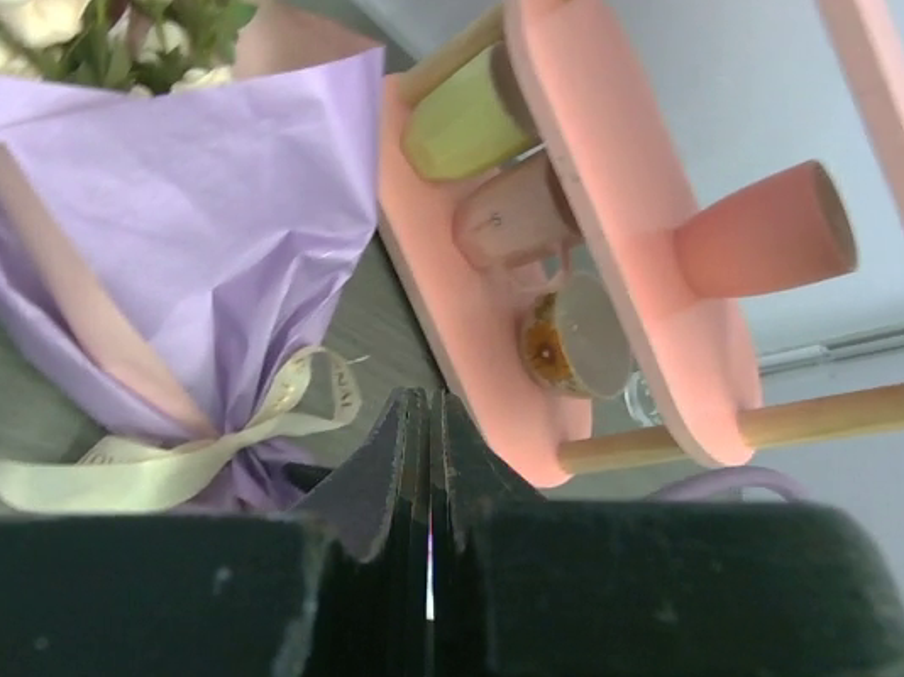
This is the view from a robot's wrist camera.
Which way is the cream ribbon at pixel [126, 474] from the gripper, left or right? Left.
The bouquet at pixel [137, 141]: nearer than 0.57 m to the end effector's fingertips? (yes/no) Yes.
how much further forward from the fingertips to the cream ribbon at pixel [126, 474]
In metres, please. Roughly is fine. Roughly 0.07 m.
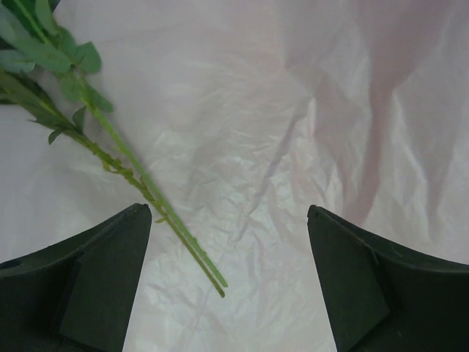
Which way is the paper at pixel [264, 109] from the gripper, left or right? Right.
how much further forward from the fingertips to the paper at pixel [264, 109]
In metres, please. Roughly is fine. Roughly 0.19 m.
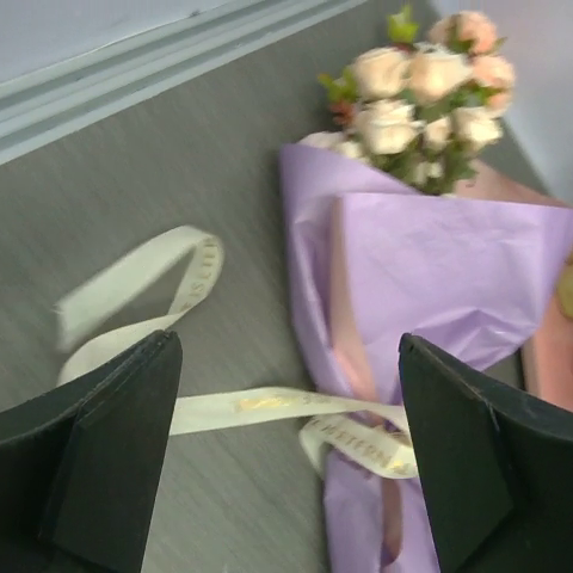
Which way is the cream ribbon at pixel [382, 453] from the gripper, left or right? Right.
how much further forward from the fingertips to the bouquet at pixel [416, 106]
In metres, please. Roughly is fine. Roughly 0.27 m.
